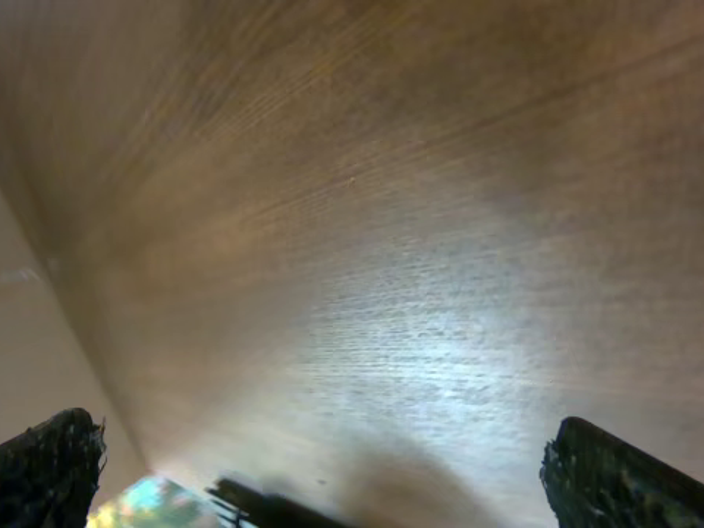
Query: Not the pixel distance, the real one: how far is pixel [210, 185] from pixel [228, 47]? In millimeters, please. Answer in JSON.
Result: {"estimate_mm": 91}
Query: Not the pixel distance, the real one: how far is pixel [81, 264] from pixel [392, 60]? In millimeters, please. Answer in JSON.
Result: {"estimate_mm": 541}
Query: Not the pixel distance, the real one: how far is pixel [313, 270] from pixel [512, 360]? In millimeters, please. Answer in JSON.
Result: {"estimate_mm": 114}
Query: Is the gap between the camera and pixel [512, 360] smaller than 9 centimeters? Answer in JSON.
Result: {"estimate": false}
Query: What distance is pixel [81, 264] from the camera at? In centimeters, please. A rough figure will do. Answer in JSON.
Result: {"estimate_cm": 58}
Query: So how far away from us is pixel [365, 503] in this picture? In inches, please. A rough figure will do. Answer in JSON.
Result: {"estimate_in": 13}
